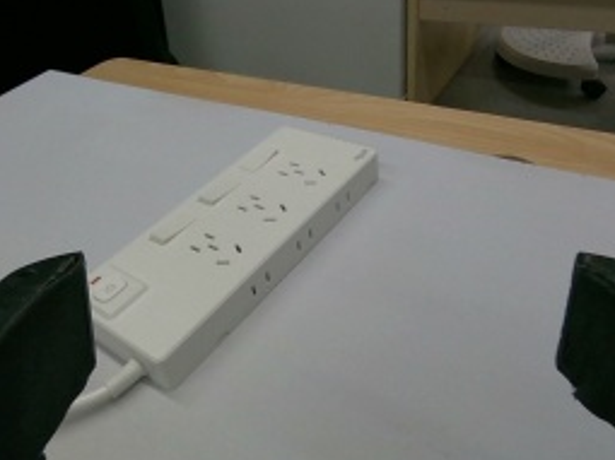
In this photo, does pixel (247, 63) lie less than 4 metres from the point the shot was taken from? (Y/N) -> Y.
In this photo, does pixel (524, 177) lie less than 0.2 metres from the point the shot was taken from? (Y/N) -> N.
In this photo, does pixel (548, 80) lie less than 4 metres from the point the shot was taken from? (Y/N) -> Y.
